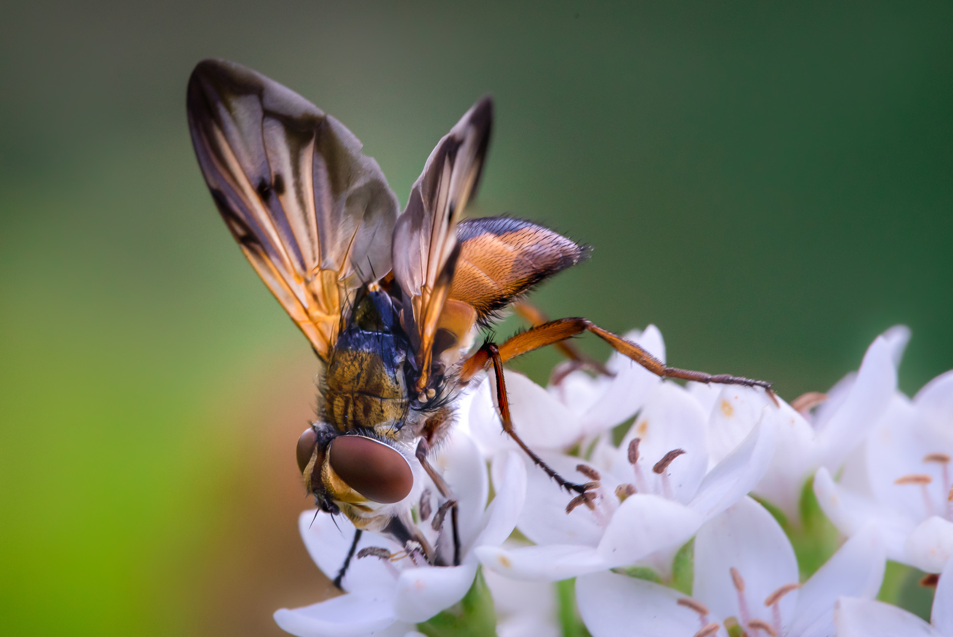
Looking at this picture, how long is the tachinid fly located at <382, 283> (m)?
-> 0.010 meters
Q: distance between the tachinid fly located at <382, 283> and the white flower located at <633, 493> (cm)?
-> 0.6 centimeters
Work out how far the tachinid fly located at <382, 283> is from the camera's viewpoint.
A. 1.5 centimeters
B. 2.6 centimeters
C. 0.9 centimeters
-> B
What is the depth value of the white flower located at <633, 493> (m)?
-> 0.024 meters
